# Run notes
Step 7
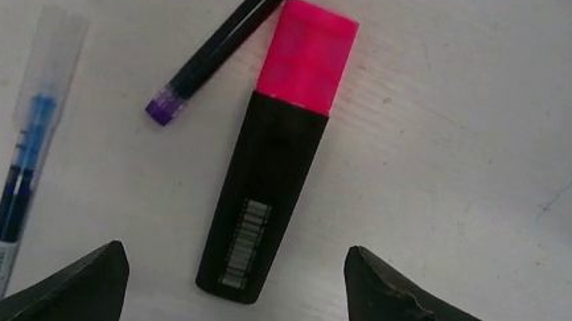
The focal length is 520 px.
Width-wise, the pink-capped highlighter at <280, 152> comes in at 27 mm.
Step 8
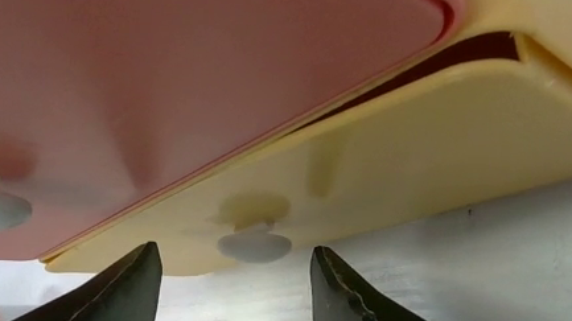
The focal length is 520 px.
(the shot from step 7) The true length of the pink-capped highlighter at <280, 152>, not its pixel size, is 105 mm.
